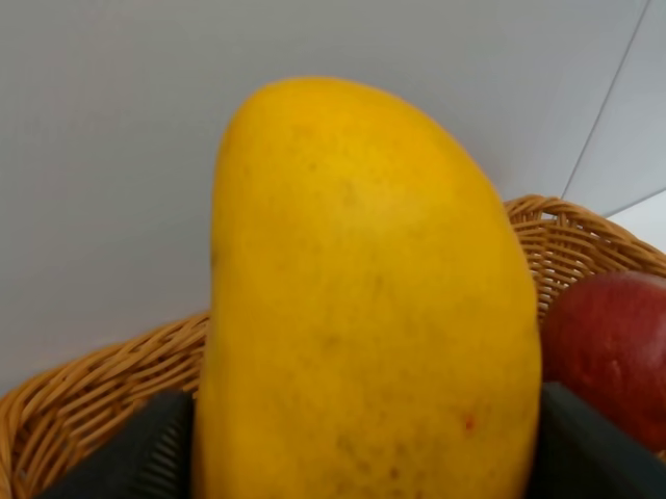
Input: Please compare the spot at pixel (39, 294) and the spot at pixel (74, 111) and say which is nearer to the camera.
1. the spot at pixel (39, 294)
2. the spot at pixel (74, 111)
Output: 2
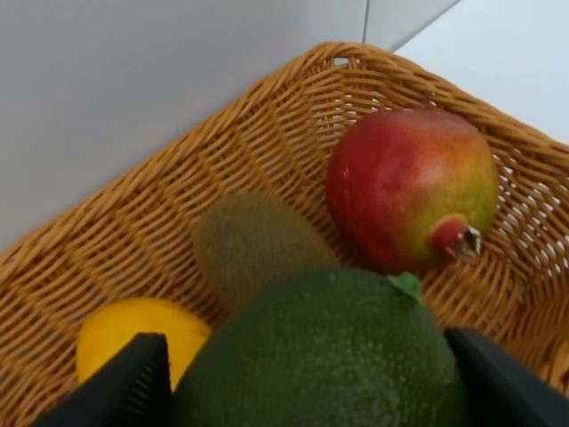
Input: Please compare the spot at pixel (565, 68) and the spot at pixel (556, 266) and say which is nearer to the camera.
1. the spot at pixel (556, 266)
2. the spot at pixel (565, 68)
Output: 1
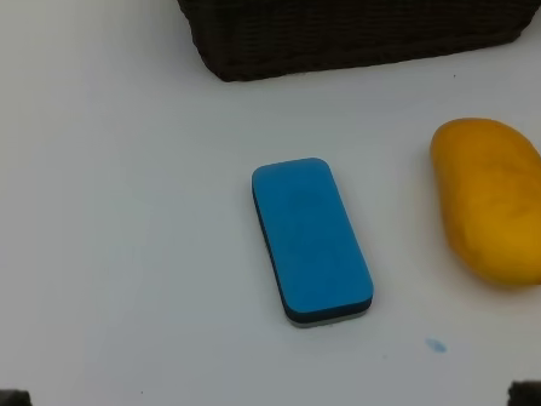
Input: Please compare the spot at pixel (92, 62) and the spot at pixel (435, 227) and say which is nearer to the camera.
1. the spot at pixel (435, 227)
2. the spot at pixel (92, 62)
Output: 1
